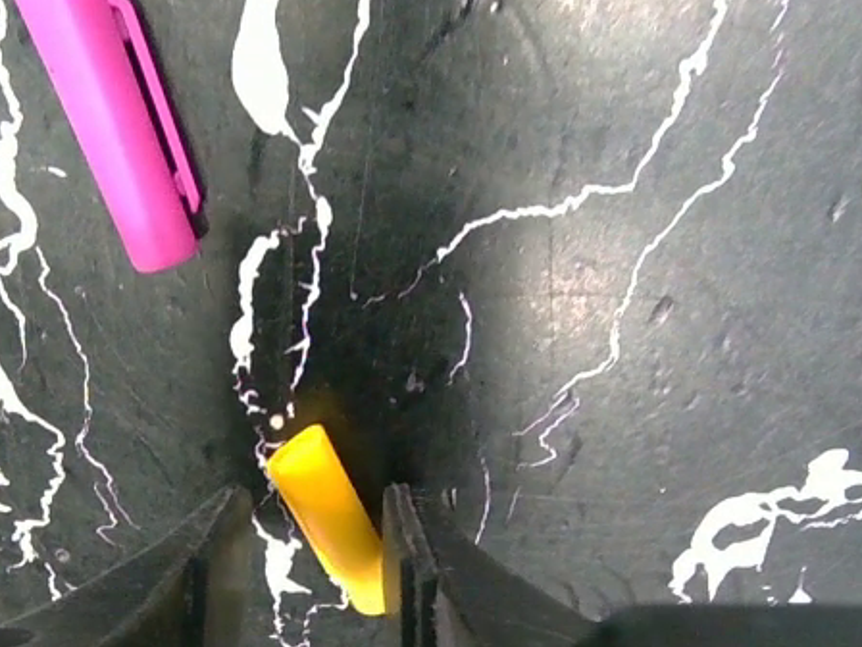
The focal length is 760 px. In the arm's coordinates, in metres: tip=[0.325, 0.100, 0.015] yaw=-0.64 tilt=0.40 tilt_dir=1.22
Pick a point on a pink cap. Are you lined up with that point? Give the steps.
Pink cap: pixel (110, 126)
Where the gripper would land: (316, 496)
Offset right in the image: about -0.028 m
Offset up in the image: about 0.070 m
Image right, in the arm's axes = (cos(yaw), sin(yaw)) = (cos(-0.64), sin(-0.64)) = (0.802, -0.597)
Image up, in the arm's axes = (-sin(yaw), cos(yaw)) = (0.597, 0.802)
Move = offset right * image right + offset up * image up = -0.028 * (0.802, -0.597) + 0.070 * (0.597, 0.802) = (0.019, 0.073) m
New position = tip + move = (0.325, 0.100) + (0.019, 0.073) = (0.344, 0.173) m
Length of the move = sqrt(0.019^2 + 0.073^2) = 0.075 m
Lined up (within 0.02 m)? 0.075 >= 0.02, so no
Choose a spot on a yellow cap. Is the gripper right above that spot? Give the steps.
Yellow cap: pixel (333, 522)
Where the gripper would land: (316, 496)
Offset right in the image: about 0.004 m
Offset up in the image: about -0.001 m
Image right, in the arm's axes = (cos(yaw), sin(yaw)) = (cos(-0.64), sin(-0.64)) = (0.802, -0.597)
Image up, in the arm's axes = (-sin(yaw), cos(yaw)) = (0.597, 0.802)
Move = offset right * image right + offset up * image up = 0.004 * (0.802, -0.597) + (-0.001) * (0.597, 0.802) = (0.003, -0.003) m
New position = tip + move = (0.325, 0.100) + (0.003, -0.003) = (0.328, 0.097) m
Length of the move = sqrt(0.003^2 + (-0.003)^2) = 0.004 m
Lined up (within 0.02 m)? 0.004 < 0.02, so yes
